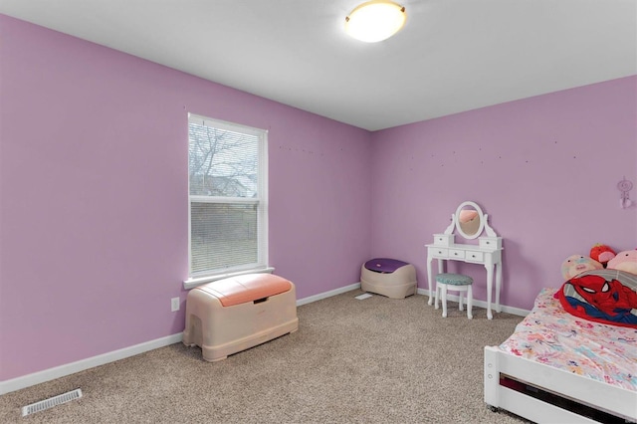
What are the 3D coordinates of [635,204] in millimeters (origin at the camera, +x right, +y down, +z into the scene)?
(2849, -67, 2840)

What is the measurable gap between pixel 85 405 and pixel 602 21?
4.03m

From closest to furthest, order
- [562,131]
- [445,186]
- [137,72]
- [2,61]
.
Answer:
[2,61], [137,72], [562,131], [445,186]

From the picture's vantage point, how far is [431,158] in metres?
4.21

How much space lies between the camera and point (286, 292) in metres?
2.96

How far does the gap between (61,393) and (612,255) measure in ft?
14.6

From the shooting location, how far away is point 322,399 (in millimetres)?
1969

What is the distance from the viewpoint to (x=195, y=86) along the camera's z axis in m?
2.91

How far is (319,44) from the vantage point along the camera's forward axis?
232 centimetres

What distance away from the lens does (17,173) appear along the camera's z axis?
207cm

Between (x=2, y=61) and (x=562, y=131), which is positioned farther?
(x=562, y=131)

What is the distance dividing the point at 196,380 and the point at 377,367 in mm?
1296

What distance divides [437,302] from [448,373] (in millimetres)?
1518

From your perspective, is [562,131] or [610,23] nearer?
[610,23]

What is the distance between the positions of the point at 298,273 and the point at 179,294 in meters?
1.42

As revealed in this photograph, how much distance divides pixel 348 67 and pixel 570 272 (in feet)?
9.00

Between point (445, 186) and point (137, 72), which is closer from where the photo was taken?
point (137, 72)

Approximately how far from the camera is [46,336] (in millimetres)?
2174

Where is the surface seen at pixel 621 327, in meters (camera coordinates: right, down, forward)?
(2.11, 0.81, 2.20)

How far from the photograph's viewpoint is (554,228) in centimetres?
327

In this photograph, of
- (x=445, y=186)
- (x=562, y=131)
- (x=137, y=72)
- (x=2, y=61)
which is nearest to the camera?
(x=2, y=61)

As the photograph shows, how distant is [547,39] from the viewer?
224 centimetres

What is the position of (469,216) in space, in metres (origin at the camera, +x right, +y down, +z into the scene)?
(1.83, 0.05, 3.84)
